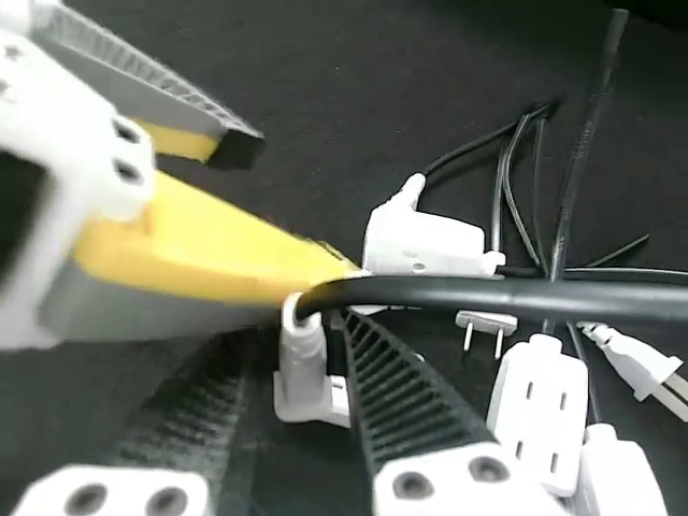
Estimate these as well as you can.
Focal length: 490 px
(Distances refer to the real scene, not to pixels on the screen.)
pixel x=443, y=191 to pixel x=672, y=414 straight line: 14 cm
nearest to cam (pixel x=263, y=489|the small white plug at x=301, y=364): The small white plug at x=301, y=364
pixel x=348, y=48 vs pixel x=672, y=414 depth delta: 13 cm
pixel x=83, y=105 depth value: 7 cm
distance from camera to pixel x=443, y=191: 26 cm
